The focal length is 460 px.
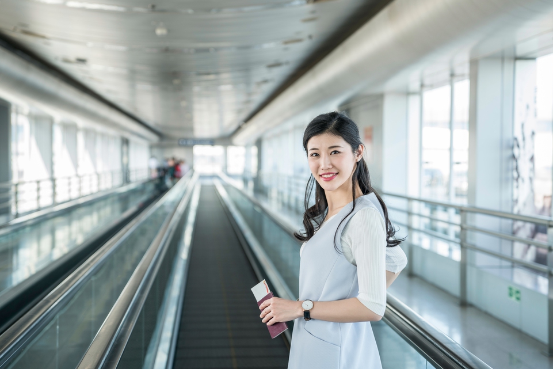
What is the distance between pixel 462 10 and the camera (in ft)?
14.6

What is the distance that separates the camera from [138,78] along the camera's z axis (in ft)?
42.5

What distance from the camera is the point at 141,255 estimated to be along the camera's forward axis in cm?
658

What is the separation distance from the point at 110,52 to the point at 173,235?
4697 millimetres

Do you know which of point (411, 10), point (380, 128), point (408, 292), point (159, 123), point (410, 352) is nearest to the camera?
point (410, 352)

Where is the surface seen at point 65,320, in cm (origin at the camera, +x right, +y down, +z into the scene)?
(-143, 92, 312)

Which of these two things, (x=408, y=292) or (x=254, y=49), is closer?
(x=408, y=292)

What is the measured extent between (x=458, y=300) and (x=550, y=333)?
70.7 inches

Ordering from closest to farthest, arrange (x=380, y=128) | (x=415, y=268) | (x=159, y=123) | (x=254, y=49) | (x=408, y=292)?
(x=408, y=292), (x=415, y=268), (x=254, y=49), (x=380, y=128), (x=159, y=123)

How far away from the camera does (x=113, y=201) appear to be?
13.6m

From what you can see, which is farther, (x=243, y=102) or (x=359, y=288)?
(x=243, y=102)

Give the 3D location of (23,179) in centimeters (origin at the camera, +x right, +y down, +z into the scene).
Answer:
(-960, -17, 1750)

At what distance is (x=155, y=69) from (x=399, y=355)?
10.7 m

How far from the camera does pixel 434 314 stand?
5327 millimetres

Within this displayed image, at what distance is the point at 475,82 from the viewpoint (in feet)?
24.2

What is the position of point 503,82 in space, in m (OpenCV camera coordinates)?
(3.64, -1.64, 7.33)

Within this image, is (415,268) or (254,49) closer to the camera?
(415,268)

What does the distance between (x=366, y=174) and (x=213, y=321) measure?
494cm

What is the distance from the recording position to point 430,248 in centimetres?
821

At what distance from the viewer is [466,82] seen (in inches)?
352

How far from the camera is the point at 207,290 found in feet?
24.6

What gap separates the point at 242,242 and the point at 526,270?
6.28 metres

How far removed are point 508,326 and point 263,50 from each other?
699 cm
